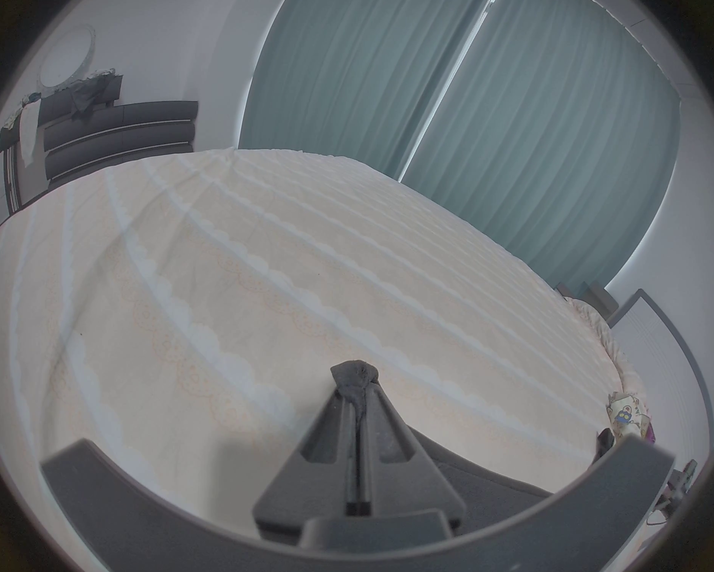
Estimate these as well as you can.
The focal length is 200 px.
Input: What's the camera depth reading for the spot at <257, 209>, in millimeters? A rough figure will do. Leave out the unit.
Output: 232
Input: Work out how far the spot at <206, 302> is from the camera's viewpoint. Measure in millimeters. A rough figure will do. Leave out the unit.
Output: 118
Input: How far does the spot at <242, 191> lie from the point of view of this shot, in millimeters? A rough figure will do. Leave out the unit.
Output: 255
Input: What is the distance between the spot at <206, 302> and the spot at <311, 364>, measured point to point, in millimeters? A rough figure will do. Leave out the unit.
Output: 86
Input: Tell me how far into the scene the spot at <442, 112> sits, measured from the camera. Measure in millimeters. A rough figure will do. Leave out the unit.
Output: 864
